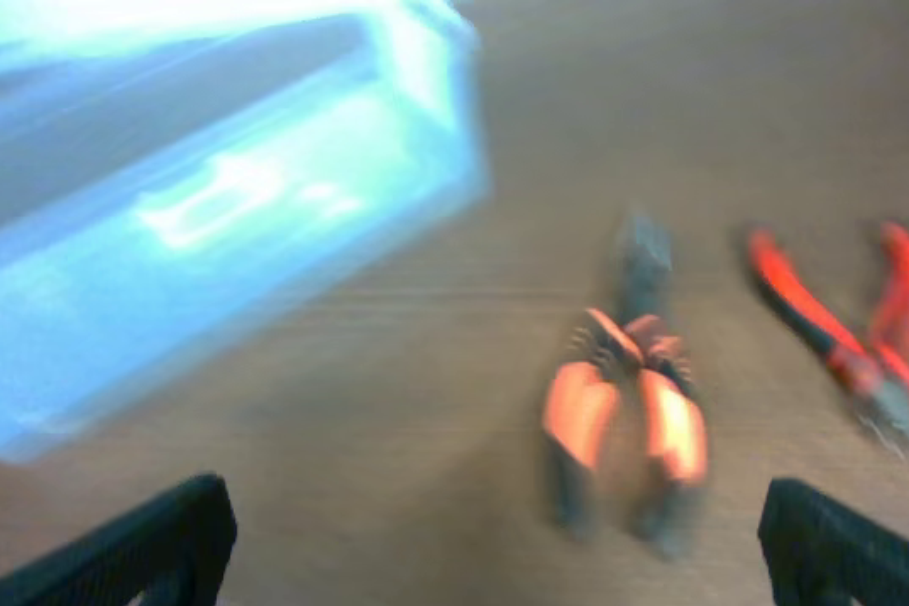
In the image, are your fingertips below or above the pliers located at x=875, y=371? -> below
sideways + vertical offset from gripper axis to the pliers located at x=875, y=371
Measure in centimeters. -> right: 14.6 and down: 4.0
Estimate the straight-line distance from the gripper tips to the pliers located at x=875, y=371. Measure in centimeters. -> 18.7
